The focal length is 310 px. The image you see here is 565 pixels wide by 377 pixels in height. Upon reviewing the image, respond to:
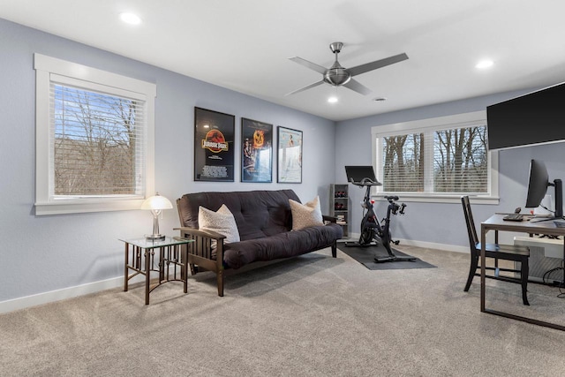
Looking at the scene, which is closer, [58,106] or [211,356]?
[211,356]

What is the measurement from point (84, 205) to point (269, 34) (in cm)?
240

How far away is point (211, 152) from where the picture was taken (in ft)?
13.4

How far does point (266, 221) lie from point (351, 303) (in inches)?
70.0

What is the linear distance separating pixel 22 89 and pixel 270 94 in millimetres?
2907

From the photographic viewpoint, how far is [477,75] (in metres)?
3.76

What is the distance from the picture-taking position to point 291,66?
138 inches

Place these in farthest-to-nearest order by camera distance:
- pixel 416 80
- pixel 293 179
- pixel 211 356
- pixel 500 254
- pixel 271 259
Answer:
pixel 293 179 → pixel 416 80 → pixel 271 259 → pixel 500 254 → pixel 211 356

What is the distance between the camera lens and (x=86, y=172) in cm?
305

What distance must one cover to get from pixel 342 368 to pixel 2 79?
337 centimetres

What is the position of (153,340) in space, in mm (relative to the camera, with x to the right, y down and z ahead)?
(-874, 1026, 2062)

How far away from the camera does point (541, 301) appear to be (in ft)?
9.00

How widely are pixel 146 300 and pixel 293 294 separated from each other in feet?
4.35

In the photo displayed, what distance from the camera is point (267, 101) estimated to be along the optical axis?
4938 millimetres

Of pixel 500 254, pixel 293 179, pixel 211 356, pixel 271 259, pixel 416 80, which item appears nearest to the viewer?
pixel 211 356

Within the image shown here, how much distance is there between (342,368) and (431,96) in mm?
4246

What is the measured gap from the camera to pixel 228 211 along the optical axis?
3531 millimetres

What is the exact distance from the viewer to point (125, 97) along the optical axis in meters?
3.29

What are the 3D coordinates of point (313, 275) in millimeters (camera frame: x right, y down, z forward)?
(364, 1015, 3543)

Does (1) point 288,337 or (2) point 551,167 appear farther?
(2) point 551,167

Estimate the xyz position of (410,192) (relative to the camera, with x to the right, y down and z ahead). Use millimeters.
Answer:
(2273, 79, 5438)

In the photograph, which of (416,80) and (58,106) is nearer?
(58,106)

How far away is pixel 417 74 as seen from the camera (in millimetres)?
3742
